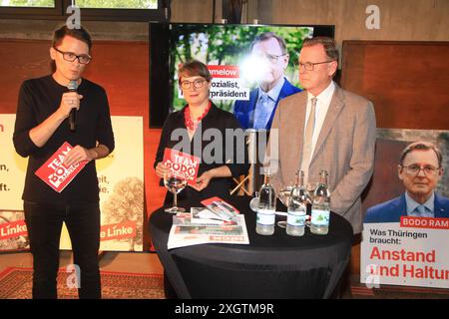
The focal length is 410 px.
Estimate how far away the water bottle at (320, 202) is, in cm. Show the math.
Edges: (323, 170), (318, 234)
Physical size ≈ 23.3 cm
Size in pixels = √((323 − 318)² + (234 − 170)²) = 64 px
Distance = focal length × physical size / size in pixels = 410 × 23.3 / 64 = 149.3 cm
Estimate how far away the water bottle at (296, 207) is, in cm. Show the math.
Edges: (300, 169), (295, 236)
Physical size ≈ 23.8 cm
Size in pixels = √((300 − 295)² + (236 − 169)²) = 67 px
Distance = focal length × physical size / size in pixels = 410 × 23.8 / 67 = 145.6 cm
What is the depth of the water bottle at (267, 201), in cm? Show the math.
Edges: (267, 173), (265, 235)
Physical size ≈ 22.3 cm
Size in pixels = √((267 − 265)² + (235 − 173)²) = 62 px
Distance = focal length × physical size / size in pixels = 410 × 22.3 / 62 = 147.5 cm
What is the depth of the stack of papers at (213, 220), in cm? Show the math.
Edges: (167, 239), (248, 234)
Physical size ≈ 29.6 cm
Size in pixels = √((248 − 167)² + (239 − 234)²) = 81 px
Distance = focal length × physical size / size in pixels = 410 × 29.6 / 81 = 149.8 cm
